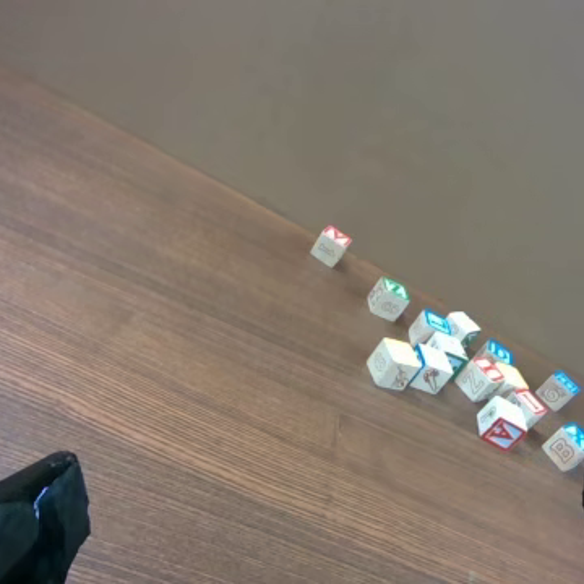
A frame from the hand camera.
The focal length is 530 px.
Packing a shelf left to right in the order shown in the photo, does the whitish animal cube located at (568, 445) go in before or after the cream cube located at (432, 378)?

after

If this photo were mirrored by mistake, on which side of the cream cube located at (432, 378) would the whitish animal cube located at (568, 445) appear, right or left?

left

